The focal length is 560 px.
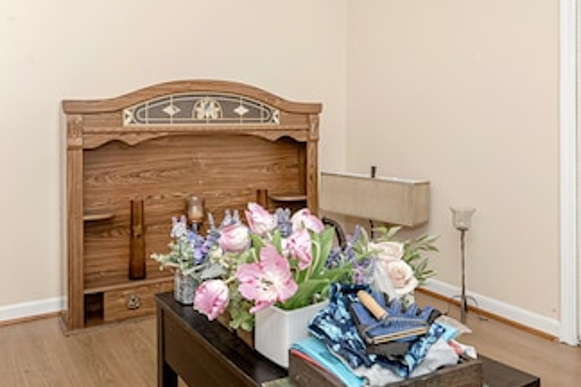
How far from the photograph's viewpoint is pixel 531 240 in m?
2.80

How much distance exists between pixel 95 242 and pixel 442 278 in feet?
6.44

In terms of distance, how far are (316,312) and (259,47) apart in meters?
2.57

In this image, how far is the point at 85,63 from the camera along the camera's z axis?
299 cm

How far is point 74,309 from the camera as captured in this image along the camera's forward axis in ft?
9.17

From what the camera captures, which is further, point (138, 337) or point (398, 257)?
point (138, 337)

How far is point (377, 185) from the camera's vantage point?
130 inches

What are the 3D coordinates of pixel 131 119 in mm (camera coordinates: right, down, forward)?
(-823, -393, 2872)

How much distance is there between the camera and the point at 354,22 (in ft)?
12.5

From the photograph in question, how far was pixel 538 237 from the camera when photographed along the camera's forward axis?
2.76 m

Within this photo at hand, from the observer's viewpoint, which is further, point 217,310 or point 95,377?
point 95,377

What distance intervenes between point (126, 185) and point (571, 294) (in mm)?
2305

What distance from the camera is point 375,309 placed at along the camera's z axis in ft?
3.84

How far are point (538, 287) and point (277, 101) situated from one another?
5.59ft

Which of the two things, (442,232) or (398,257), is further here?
(442,232)

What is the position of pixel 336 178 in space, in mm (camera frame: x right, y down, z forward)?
(288, -107, 3542)

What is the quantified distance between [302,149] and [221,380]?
2312 mm

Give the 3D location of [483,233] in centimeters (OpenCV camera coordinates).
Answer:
(102, 20, 302)

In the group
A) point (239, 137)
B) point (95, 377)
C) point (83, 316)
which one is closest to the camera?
point (95, 377)

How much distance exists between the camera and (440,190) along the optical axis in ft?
10.7

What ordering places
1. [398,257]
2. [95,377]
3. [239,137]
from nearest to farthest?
[398,257], [95,377], [239,137]

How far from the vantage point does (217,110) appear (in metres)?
3.14

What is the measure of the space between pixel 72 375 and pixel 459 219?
1942 millimetres
